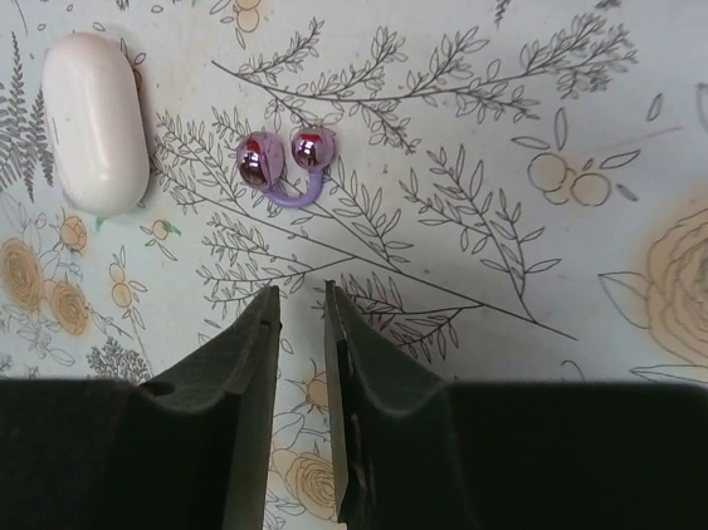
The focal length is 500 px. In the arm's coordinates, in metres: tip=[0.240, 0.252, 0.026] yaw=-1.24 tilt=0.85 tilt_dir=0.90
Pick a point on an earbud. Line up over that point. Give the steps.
Earbud: pixel (259, 152)
Going straight down, the gripper lands at: (325, 285)
Gap right in the image ~ -0.014 m
Gap up in the image ~ 0.044 m
Image right, in the arm's axes = (cos(yaw), sin(yaw)) = (cos(-1.24), sin(-1.24)) = (0.325, -0.946)
Image up, in the arm's axes = (-sin(yaw), cos(yaw)) = (0.946, 0.325)
Move = gap right * image right + gap up * image up = -0.014 * (0.325, -0.946) + 0.044 * (0.946, 0.325) = (0.037, 0.028) m
New position = tip + move = (0.240, 0.252) + (0.037, 0.028) = (0.277, 0.280) m
Distance to move = sqrt(0.037**2 + 0.028**2) = 0.046 m
Lined up to begin with (within 0.02 m)? 0.046 >= 0.02, so no
